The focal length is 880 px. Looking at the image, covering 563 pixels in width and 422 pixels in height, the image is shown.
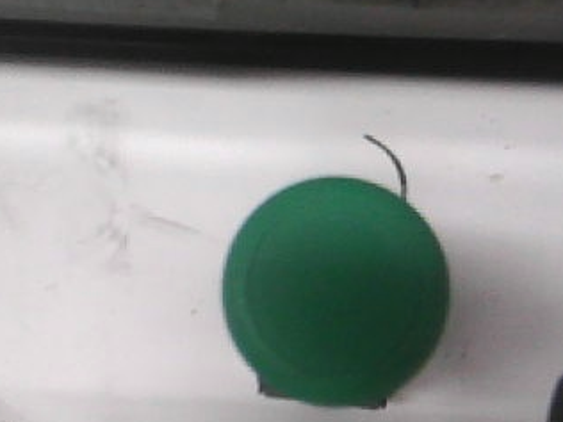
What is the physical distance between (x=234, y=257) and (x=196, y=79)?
0.308 feet

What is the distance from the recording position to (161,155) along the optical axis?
0.23 m

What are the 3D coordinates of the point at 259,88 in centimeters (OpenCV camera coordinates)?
(-0.6, -3.2, 22.9)

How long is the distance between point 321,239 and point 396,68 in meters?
0.10

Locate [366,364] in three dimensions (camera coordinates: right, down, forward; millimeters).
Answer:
(13, 24, 139)

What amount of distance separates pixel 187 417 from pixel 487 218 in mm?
88

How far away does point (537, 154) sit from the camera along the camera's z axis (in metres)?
0.22

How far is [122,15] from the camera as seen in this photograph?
17.9cm

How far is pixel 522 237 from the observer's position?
0.22m

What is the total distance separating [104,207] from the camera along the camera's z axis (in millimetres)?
222

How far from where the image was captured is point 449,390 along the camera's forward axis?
206mm

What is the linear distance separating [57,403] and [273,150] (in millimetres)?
82

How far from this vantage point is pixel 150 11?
175mm

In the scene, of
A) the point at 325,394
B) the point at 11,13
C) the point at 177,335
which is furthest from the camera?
the point at 177,335

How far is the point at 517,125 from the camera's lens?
0.23 m

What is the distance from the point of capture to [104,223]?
0.22 m

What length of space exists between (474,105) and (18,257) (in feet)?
0.40

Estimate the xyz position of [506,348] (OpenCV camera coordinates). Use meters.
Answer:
(0.054, 0.033, 0.210)

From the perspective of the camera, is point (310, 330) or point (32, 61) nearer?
point (310, 330)

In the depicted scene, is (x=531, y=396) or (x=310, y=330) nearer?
(x=310, y=330)

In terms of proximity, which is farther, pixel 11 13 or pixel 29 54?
pixel 29 54

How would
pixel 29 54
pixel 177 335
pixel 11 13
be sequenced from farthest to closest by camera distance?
1. pixel 29 54
2. pixel 177 335
3. pixel 11 13

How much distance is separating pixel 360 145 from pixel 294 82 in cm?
2.4
